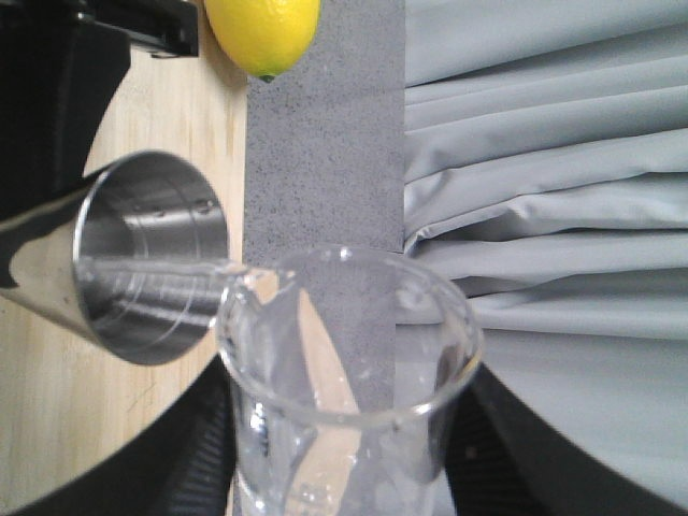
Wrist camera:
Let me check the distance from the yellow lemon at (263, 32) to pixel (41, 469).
approximately 22.7 centimeters
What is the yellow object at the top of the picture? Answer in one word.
Lemon
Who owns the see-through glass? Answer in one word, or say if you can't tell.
Unknown
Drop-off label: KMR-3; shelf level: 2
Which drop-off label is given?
The label is KMR-3.
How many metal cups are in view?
There is one metal cup.
